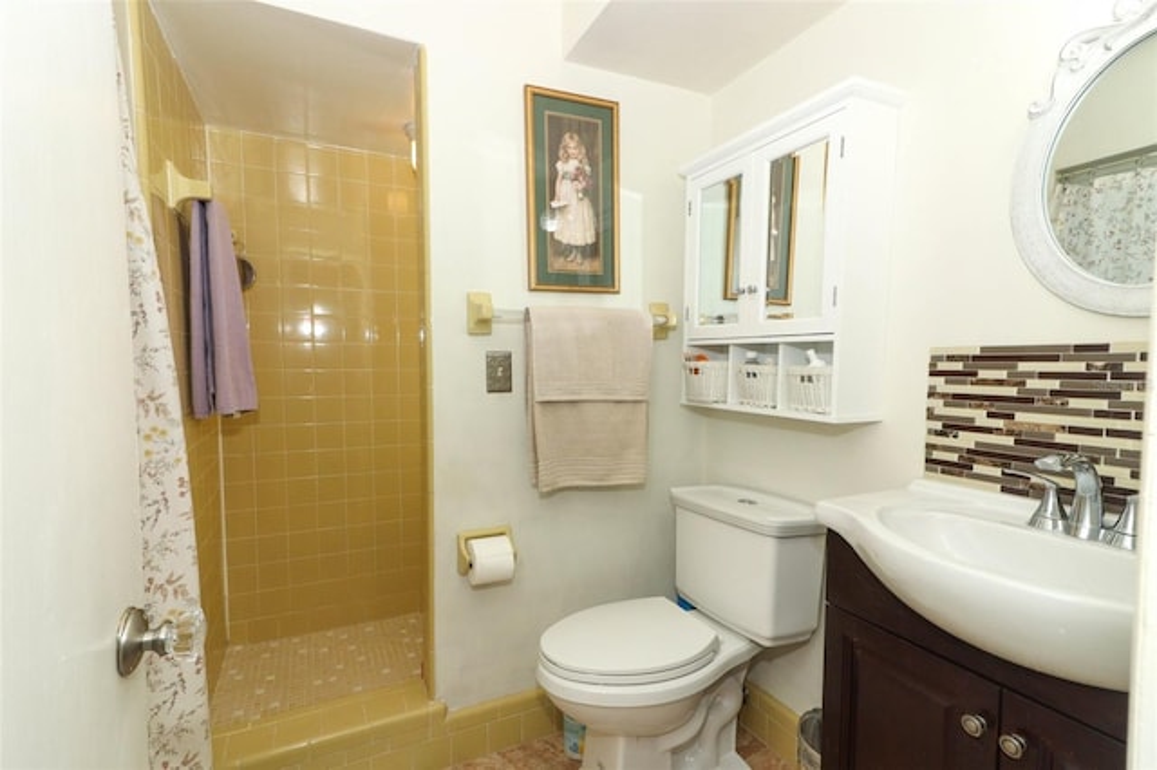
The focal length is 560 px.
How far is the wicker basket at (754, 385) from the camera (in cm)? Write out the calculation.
Edges: (757, 362), (757, 408)
Actual span ≈ 12.9 cm
Apparent span = 408 - 362 = 46 px
Depth = focal length * actual span / apparent span = 560 * 12.9 / 46 = 157.0 cm
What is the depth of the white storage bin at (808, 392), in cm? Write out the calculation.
Edges: (809, 365), (809, 413)
Actual span ≈ 12.1 cm
Apparent span = 413 - 365 = 48 px
Depth = focal length * actual span / apparent span = 560 * 12.1 / 48 = 141.2 cm
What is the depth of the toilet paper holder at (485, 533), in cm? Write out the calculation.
Edges: (457, 570), (509, 526)
Actual span ≈ 20.3 cm
Apparent span = sqrt((509 - 457)^2 + (570 - 526)^2) = 68 px
Depth = focal length * actual span / apparent span = 560 * 20.3 / 68 = 167.2 cm
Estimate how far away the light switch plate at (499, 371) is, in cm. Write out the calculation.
Edges: (499, 350), (499, 393)
Actual span ≈ 13.1 cm
Apparent span = 393 - 350 = 43 px
Depth = focal length * actual span / apparent span = 560 * 13.1 / 43 = 170.6 cm
